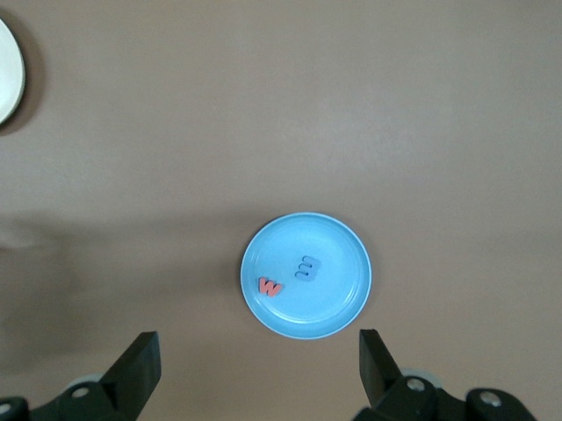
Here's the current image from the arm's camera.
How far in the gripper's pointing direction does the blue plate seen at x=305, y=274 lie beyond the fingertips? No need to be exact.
The fingertips would draw even with the blue plate seen at x=305, y=274 after a forward move of 36 cm.
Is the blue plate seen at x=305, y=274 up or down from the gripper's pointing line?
In the gripper frame, the vertical direction toward the blue plate seen at x=305, y=274 is down.
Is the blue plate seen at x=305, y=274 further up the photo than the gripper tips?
Yes.
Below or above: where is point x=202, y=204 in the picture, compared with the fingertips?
Point x=202, y=204 appears above the fingertips in the picture.
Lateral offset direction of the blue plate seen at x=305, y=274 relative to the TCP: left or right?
With the gripper as reference, the blue plate seen at x=305, y=274 sits to the right.
